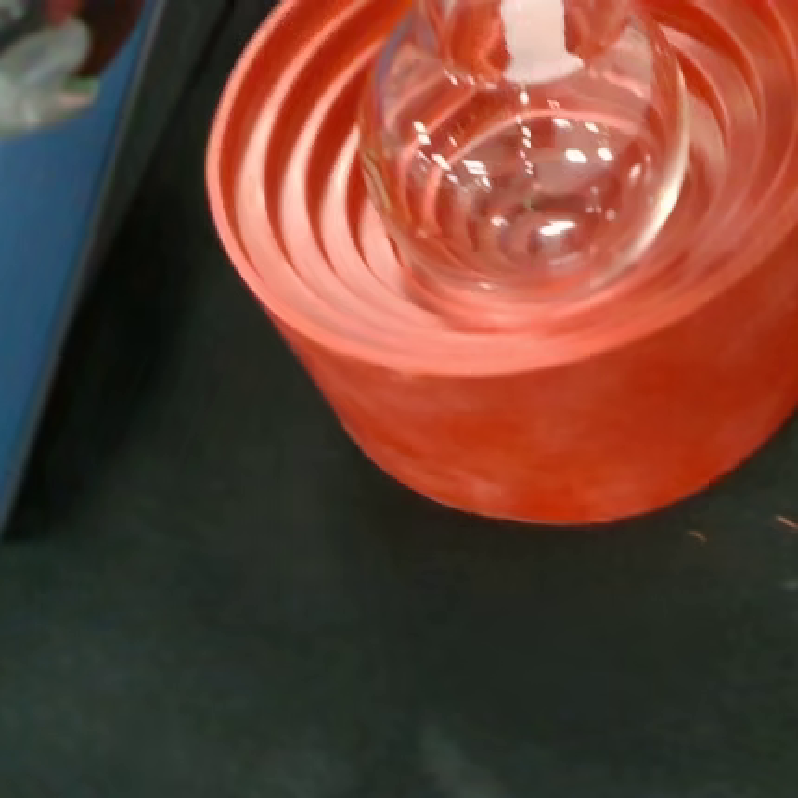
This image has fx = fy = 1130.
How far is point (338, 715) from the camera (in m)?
0.176
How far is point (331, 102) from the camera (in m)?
0.183
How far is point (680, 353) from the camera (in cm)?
14.7
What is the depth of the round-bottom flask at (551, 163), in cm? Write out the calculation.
True span ~ 4.8 cm
Opposite edges: (362, 163), (687, 163)
Span in pixels = 687 - 362 = 325 px
Distance = focal length * true span / span in pixels = 1130 * 4.8 / 325 = 16.7 cm
